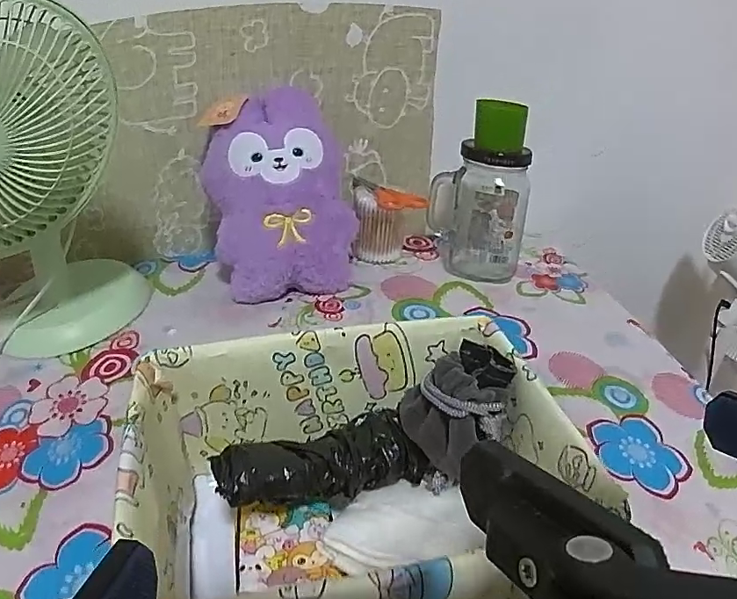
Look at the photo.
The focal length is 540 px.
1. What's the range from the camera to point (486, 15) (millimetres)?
Somewhere near 562 mm.
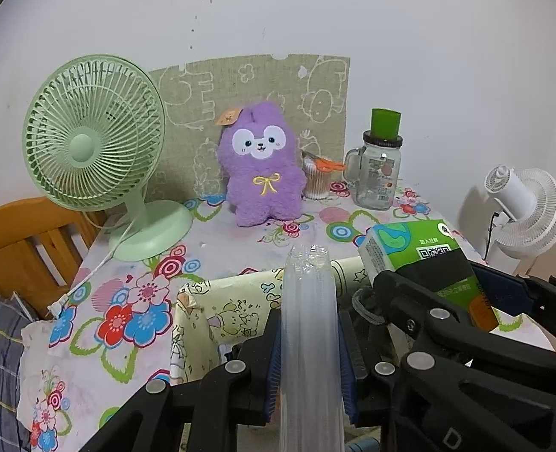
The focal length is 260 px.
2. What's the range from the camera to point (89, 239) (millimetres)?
Somewhere near 499 mm.
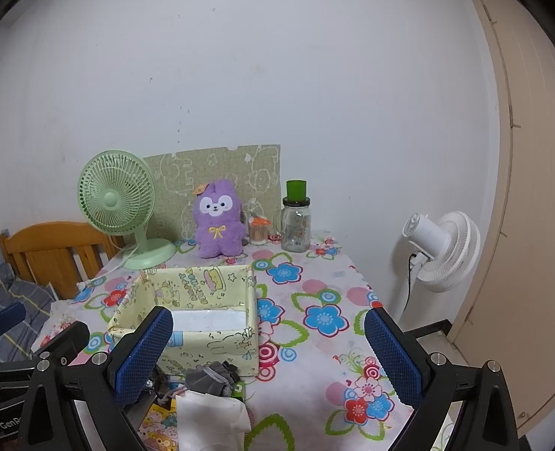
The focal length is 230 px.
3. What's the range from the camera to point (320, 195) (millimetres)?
Somewhere near 722 mm.
